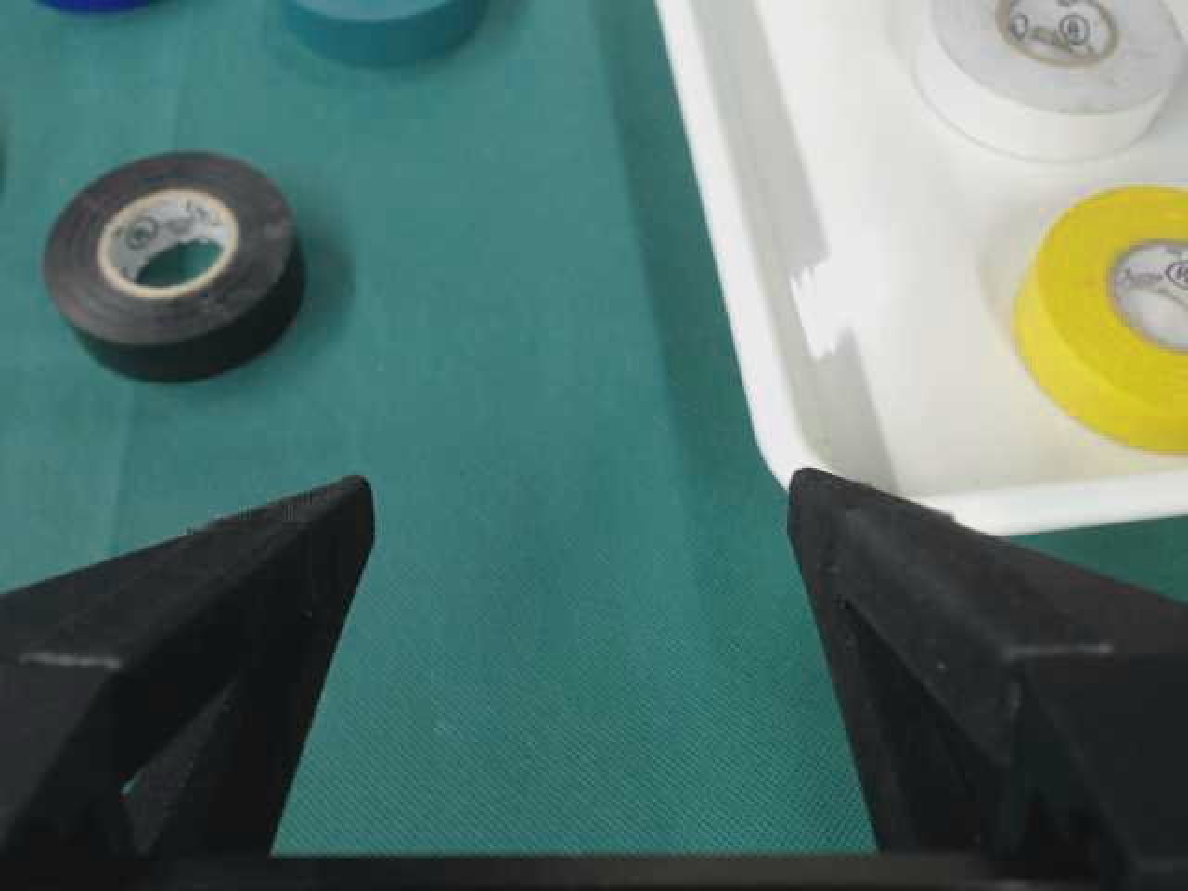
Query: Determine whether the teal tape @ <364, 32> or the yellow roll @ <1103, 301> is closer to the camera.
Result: The yellow roll.
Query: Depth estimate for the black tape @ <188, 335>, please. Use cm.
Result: 30.6 cm.
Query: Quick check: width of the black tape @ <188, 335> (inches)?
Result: 2.5 in.
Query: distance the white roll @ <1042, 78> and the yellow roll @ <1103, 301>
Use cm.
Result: 8.1 cm.
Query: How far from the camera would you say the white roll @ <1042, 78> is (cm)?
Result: 34.9 cm.
